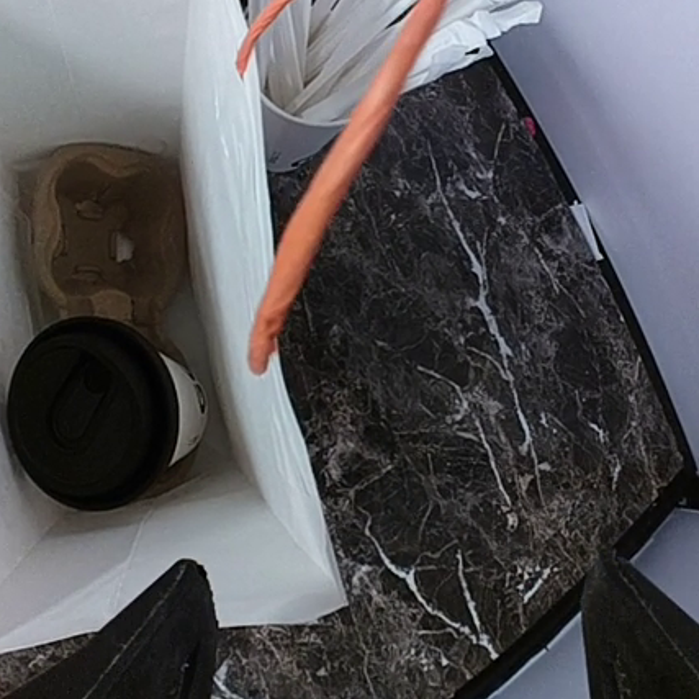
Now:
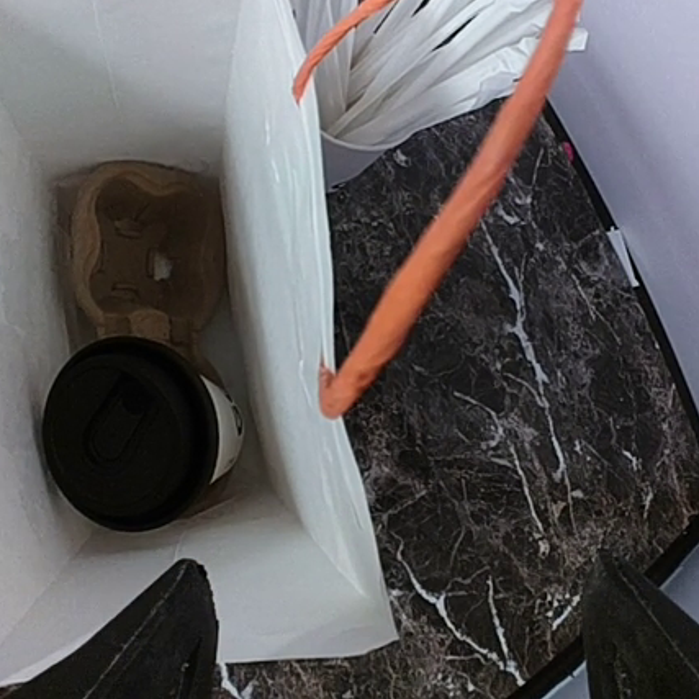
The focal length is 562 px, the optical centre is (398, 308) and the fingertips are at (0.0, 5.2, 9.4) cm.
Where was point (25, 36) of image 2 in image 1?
out of view
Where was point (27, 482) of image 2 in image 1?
out of view
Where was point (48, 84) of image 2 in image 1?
[5, 68]
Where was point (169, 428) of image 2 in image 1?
[129, 405]
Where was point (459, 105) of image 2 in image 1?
[412, 79]
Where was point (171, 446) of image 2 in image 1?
[131, 423]
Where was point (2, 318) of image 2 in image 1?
out of view
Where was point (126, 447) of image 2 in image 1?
[89, 426]
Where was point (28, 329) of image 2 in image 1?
out of view
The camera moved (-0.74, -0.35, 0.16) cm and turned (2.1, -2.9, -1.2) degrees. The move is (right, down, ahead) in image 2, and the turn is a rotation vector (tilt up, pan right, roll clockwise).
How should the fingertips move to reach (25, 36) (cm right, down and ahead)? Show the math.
Same point in image 1: out of view, so can't triangulate
Depth by eye ≈ 16.1 cm
Right of the camera ≈ -14.0 cm
Down from the camera ≈ -10.2 cm
From the fingertips = (right, down, depth) - fingertips = (-14.0, -10.2, 16.1) - (0.0, 5.2, 9.4) = (-14.0, -15.4, 6.7) cm
Between the fingers? no
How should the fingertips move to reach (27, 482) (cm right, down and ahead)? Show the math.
Same point in image 1: out of view, so can't triangulate
Depth by eye ≈ 19.2 cm
Right of the camera ≈ -15.6 cm
Down from the camera ≈ 7.3 cm
From the fingertips = (right, down, depth) - fingertips = (-15.6, 7.3, 19.2) - (0.0, 5.2, 9.4) = (-15.6, 2.1, 9.8) cm
Between the fingers? no
